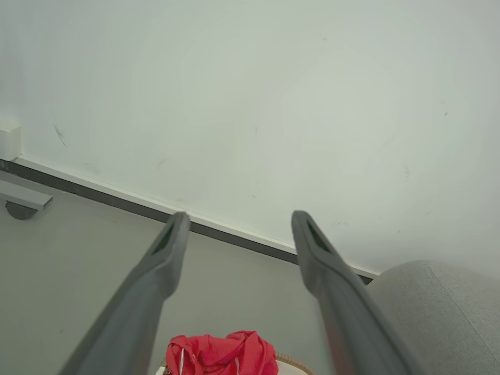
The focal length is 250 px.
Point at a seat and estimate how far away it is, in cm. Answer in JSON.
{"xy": [463, 312], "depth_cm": 45.0}
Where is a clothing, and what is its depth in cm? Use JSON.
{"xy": [221, 354], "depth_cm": 41.1}
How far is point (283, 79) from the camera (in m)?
0.57
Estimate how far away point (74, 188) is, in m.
0.73
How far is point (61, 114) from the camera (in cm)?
62.6
